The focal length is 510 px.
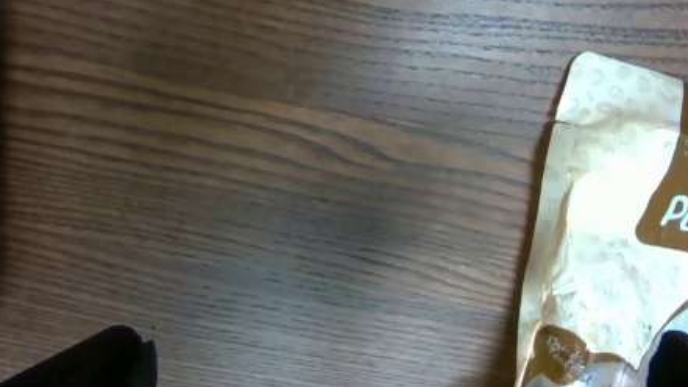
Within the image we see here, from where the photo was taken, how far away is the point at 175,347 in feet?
0.74

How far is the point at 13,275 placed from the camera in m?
0.22

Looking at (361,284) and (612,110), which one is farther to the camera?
(361,284)

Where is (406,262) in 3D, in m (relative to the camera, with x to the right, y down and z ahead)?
(0.026, 0.028, 0.208)

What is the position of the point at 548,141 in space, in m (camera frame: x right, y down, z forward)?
(0.079, -0.020, 0.190)

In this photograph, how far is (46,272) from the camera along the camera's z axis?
216 mm

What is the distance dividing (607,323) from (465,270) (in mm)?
58

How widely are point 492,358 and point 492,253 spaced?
5.1cm

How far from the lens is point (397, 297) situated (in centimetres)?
21.4

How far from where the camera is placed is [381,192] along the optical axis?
0.20 meters

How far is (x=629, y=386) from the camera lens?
194 mm

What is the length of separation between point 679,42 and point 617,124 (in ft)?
0.13

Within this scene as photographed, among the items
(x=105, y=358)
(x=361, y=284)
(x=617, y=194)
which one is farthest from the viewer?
(x=361, y=284)

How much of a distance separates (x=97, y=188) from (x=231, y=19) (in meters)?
0.08

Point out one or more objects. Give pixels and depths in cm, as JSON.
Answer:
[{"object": "pouch", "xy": [685, 284], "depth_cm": 19.2}]

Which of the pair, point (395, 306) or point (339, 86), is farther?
point (395, 306)

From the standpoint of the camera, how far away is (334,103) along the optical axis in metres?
0.19

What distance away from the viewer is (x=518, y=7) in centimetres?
17.5
